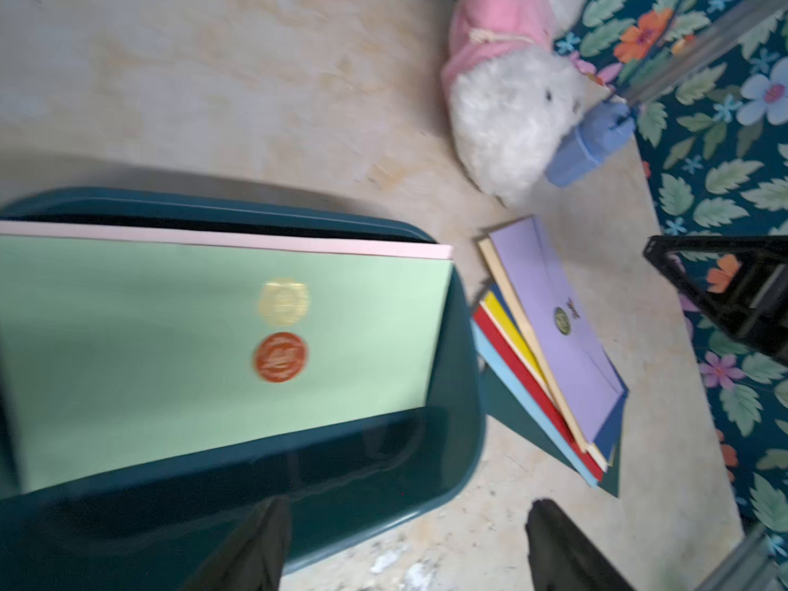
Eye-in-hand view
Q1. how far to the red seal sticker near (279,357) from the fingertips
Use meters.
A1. 0.126 meters.

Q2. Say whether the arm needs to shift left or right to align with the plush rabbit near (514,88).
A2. Right.

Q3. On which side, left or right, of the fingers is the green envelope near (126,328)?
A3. Left.

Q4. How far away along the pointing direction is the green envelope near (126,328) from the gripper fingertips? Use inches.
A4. 2.8 inches.

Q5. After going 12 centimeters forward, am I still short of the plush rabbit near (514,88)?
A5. Yes.

